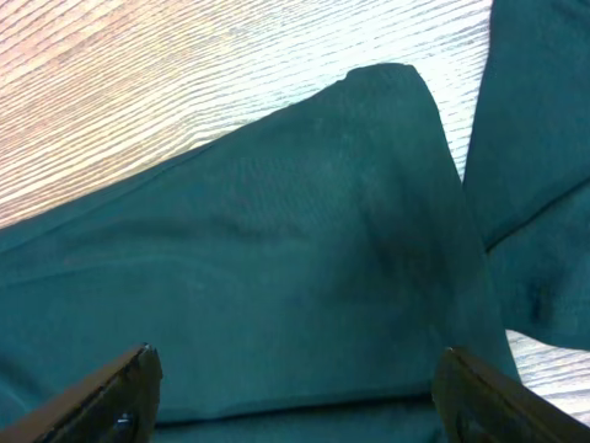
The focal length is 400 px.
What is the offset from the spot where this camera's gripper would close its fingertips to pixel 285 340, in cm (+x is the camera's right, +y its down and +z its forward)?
(-0.6, 4.2, 16.2)

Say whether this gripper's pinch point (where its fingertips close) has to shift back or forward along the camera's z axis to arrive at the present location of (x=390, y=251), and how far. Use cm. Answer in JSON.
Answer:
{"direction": "forward", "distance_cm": 14.1}

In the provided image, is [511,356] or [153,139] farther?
[153,139]

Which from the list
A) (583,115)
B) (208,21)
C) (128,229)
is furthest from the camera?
(128,229)

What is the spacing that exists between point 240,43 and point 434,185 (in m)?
0.149

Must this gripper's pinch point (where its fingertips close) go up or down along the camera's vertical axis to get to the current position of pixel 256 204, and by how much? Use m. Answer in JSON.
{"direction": "up", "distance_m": 0.045}

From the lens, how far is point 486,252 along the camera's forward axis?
0.724ft

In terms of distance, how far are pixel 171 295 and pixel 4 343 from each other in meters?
0.158

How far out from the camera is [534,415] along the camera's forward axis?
6.0 cm

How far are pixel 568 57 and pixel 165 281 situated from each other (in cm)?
27.3

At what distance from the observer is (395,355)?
0.240 m

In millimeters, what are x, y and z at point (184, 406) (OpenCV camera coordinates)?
(-77, 129, 278)

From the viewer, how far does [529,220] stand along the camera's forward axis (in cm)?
21.4

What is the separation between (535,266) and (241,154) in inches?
7.17

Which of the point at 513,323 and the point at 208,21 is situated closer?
the point at 513,323

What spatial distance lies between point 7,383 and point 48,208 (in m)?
0.147

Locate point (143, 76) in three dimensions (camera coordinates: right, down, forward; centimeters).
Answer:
(-10.3, -9.8, 27.0)

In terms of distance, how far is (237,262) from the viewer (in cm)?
26.1

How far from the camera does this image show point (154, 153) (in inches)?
10.71

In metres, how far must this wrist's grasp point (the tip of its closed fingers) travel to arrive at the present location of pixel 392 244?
0.153

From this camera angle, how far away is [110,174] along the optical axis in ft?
0.925

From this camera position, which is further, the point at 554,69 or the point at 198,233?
the point at 198,233

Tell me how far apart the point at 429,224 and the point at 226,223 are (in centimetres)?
12.6

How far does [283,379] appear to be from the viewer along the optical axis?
25.9 cm

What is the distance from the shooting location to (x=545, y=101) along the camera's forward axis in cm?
20.8

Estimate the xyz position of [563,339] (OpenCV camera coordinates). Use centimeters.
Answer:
(14.6, 6.4, 21.5)

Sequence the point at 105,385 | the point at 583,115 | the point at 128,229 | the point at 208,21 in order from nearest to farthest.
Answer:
the point at 105,385
the point at 583,115
the point at 208,21
the point at 128,229
